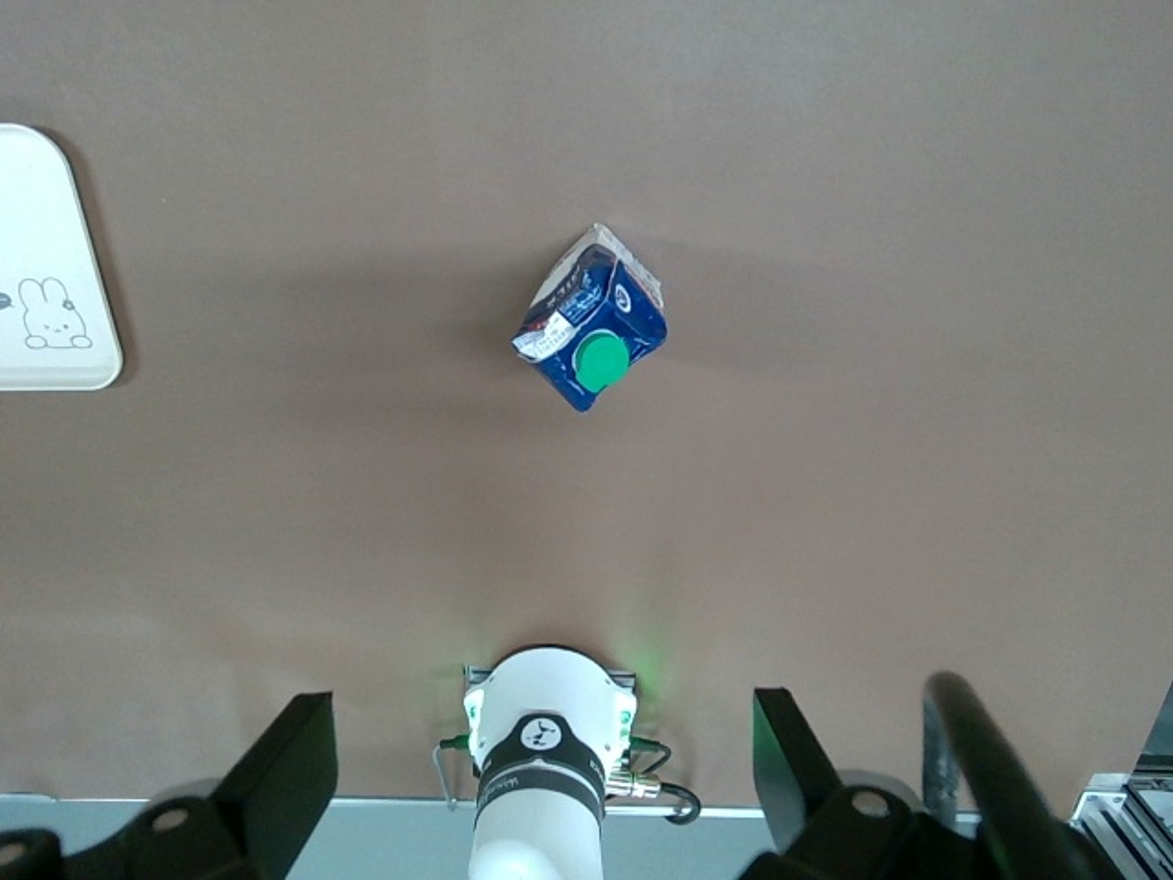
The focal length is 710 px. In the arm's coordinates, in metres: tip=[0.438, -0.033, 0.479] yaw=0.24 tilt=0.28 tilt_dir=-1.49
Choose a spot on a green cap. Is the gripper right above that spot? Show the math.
Green cap: pixel (600, 358)
Spot straight below the gripper: (588, 363)
Gap right in the picture ≈ 0.008 m
Gap up in the picture ≈ 0.002 m
Picture right, in the arm's axes = (cos(yaw), sin(yaw)) = (cos(0.24), sin(0.24)) = (0.971, 0.238)
Picture up, in the arm's axes = (-sin(yaw), cos(yaw)) = (-0.238, 0.971)
Move = gap right × picture right + gap up × picture up = 0.008 × (0.971, 0.238) + 0.002 × (-0.238, 0.971) = (0.007, 0.004) m
Target = tip + move = (0.438, -0.033) + (0.007, 0.004) = (0.445, -0.029) m
Distance to move = √(0.007² + 0.004²) = 0.008 m
Lined up (within 0.02 m)? 0.008 < 0.02, so yes
